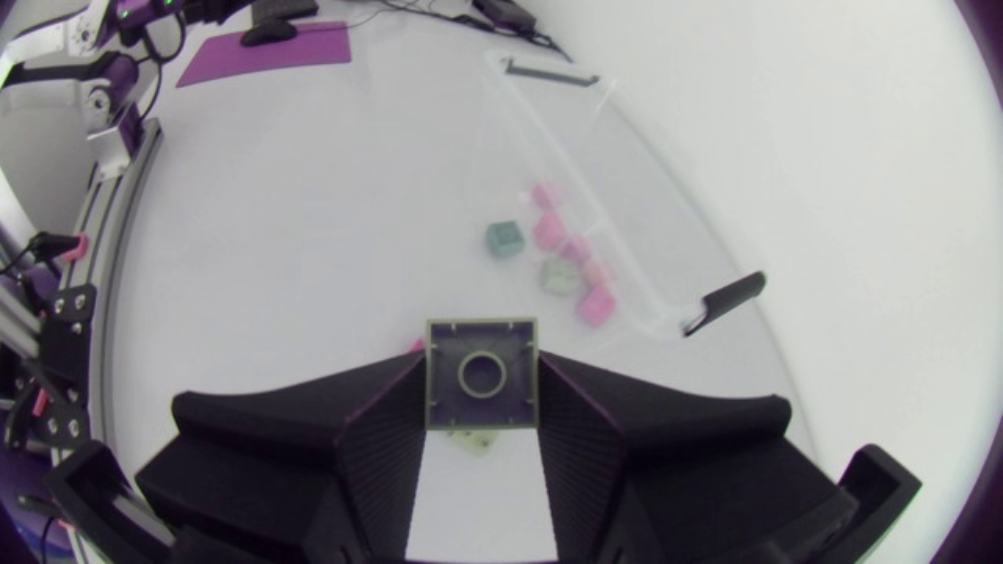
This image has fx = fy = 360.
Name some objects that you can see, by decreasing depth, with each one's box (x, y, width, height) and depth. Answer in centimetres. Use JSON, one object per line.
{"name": "purple mouse pad", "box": [176, 22, 175, 66], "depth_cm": 56.1}
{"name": "black computer mouse", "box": [240, 19, 58, 28], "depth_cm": 50.5}
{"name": "teal cube", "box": [486, 221, 39, 36], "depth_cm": 36.4}
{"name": "pink cube", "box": [533, 182, 30, 28], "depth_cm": 24.7}
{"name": "pink cube", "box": [561, 233, 30, 32], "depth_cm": 22.8}
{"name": "pink cube", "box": [577, 285, 39, 42], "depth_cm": 22.3}
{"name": "pink cube", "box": [581, 258, 35, 29], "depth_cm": 21.2}

